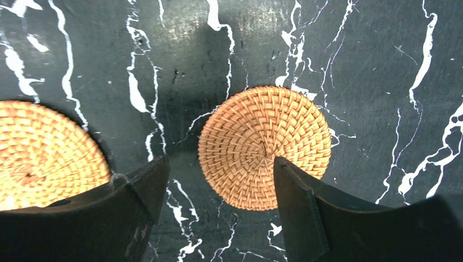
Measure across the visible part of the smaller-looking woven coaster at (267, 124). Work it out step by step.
Physical size ≈ 9.5 cm
Opposite edges: (208, 182), (318, 109)
Apparent size = √((318 − 208)² + (182 − 109)²) = 132 px
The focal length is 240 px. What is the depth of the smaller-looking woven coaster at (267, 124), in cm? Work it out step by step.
Depth = focal length × physical size ÷ apparent size = 240 × 9.5 ÷ 132 = 17.3 cm
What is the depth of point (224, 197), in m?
0.18
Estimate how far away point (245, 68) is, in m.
0.16
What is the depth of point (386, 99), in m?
0.17
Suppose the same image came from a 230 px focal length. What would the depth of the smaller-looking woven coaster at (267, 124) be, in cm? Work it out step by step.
Depth = focal length × physical size ÷ apparent size = 230 × 9.5 ÷ 132 = 16.6 cm
